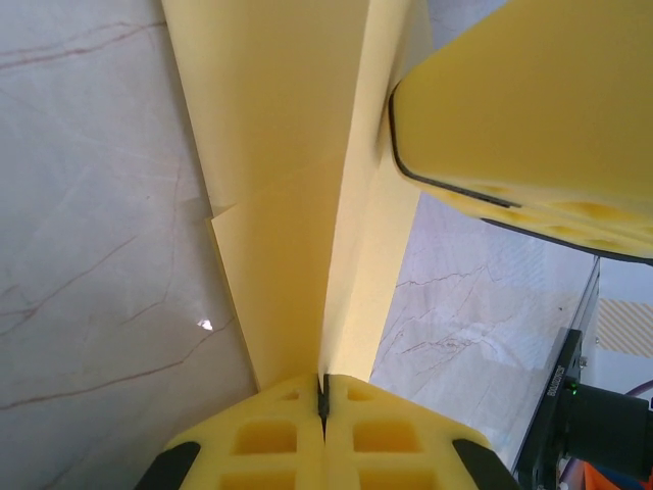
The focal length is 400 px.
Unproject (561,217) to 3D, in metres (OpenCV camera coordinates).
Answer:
(0.042, -0.005, 0.069)

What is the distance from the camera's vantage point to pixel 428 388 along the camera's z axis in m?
0.15

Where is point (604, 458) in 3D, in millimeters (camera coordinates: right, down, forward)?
(226, 169, 315)

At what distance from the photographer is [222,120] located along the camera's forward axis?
0.07 metres

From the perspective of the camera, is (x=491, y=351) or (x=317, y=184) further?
(x=491, y=351)

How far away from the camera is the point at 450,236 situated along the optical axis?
159 mm

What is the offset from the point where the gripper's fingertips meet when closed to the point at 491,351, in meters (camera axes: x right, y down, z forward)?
(0.091, 0.021, 0.121)

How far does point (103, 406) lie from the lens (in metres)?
0.06

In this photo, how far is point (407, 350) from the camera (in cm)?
13.8

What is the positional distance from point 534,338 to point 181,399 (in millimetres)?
286

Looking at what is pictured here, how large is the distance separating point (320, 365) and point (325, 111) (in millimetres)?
53

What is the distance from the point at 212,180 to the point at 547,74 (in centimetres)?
5.2

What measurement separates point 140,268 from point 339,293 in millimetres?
42

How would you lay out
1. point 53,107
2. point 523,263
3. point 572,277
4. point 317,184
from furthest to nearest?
point 572,277, point 523,263, point 317,184, point 53,107

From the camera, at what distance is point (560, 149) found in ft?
0.16

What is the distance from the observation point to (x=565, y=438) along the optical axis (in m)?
0.33

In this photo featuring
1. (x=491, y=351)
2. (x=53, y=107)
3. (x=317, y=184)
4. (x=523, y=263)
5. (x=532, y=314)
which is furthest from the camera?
(x=532, y=314)

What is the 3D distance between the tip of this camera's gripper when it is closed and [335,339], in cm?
1.4

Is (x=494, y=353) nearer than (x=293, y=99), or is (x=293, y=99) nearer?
(x=293, y=99)

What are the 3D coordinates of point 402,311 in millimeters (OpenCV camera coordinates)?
(27, 22, 133)

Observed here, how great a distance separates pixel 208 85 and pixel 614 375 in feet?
2.39

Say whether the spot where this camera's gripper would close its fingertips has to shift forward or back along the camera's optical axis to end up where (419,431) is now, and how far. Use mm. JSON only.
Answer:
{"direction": "back", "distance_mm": 28}

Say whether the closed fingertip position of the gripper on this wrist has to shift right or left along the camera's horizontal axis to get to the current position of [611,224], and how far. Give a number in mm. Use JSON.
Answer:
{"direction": "right", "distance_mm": 45}

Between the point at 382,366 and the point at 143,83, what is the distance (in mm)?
102

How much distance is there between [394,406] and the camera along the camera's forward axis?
7.2 cm

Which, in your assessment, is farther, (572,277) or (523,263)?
(572,277)

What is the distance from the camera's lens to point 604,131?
0.04m
